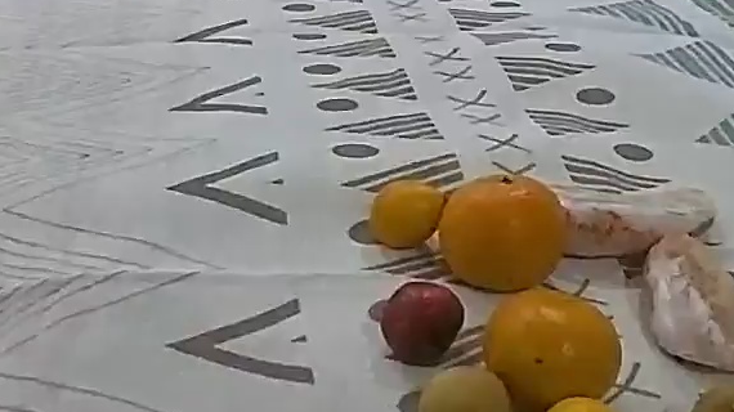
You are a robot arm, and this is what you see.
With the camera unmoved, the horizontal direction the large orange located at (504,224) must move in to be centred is left.
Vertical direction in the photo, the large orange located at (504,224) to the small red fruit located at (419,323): down.
